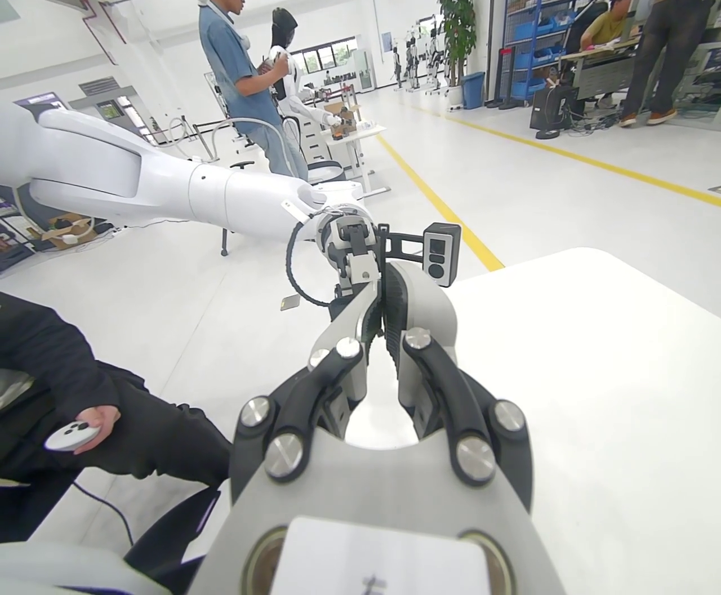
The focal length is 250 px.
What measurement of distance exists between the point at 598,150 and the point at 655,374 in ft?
9.907

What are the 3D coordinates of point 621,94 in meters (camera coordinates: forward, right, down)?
(3.007, 2.869, -2.204)

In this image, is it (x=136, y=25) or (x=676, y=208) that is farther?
(x=136, y=25)

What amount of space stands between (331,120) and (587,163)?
238.2cm

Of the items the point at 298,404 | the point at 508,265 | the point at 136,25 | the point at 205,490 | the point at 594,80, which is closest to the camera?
the point at 298,404

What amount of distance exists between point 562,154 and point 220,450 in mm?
3375

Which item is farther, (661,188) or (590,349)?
(661,188)

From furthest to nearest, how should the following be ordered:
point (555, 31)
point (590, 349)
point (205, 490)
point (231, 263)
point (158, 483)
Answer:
1. point (555, 31)
2. point (231, 263)
3. point (158, 483)
4. point (205, 490)
5. point (590, 349)

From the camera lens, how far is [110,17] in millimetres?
4455

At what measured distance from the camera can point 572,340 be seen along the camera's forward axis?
1.326 ft

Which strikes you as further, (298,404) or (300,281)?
(300,281)

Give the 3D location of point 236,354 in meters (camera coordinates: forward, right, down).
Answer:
(1.388, -0.810, 0.421)

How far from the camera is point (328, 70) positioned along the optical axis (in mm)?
5528

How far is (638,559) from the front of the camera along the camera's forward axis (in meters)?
0.228

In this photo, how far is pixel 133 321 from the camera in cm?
180.3

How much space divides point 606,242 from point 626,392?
1.575 m

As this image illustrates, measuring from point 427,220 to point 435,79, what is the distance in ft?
17.404

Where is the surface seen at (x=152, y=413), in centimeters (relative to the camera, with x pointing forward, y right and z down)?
(53.1, -48.5, 28.6)

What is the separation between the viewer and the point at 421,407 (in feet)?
0.275

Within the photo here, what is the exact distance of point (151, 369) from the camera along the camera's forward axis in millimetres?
1421

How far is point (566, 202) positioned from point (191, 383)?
8.775 feet

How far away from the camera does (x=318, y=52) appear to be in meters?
5.348

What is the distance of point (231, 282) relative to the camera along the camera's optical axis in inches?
76.82
